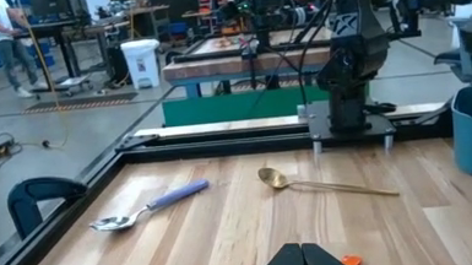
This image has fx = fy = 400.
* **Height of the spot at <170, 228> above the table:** 0.0 centimeters
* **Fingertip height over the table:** 16.7 centimeters
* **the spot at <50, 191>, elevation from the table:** 2.8 centimeters
